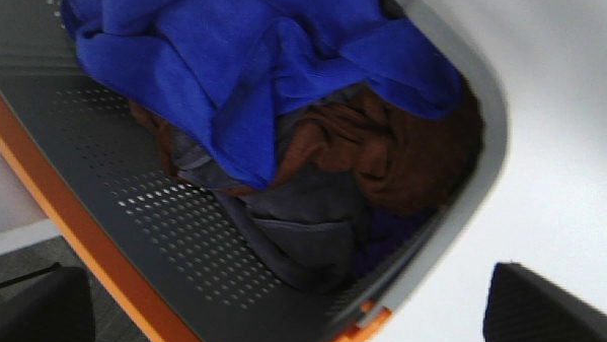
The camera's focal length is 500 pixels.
**Question:** Identify the one nearer the gripper fingertips: the royal-blue plush towel @ (241, 40) or the brown cloth @ (402, 156).
A) the royal-blue plush towel
B) the brown cloth
**Answer:** B)

**Question:** Quick one: lateral offset from the jaws to the grey perforated basket @ (120, 203)?
A) right by 5 inches
B) left by 5 inches
**Answer:** B)

**Question:** To center the gripper on the dark grey cloth @ (301, 223), go left or right?
A) left
B) right
**Answer:** B)

**Question:** Depth of the dark grey cloth @ (301, 223) from the viewer?
A) 16 inches
B) 8 inches
C) 2 inches
D) 4 inches
**Answer:** A)

**Question:** How far must the jaws travel forward to reach the level of the grey perforated basket @ (120, 203)?
A) 10 inches
B) 7 inches
**Answer:** A)

